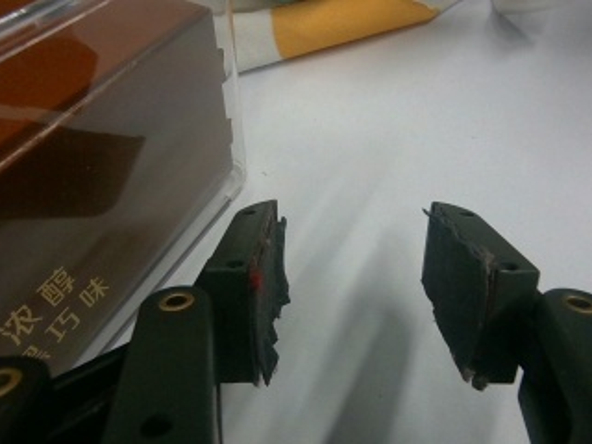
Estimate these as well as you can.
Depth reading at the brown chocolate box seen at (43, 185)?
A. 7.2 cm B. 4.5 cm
A.

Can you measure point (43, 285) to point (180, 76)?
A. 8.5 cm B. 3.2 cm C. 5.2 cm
C.

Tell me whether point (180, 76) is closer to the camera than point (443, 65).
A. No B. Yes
B.

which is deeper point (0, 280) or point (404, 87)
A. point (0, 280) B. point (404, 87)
B.

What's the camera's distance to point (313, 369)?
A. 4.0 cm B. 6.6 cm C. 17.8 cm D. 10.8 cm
D.

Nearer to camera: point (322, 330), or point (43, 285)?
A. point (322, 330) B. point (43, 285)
B.

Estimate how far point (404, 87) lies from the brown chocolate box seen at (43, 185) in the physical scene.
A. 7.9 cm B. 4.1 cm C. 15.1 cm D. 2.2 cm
C.

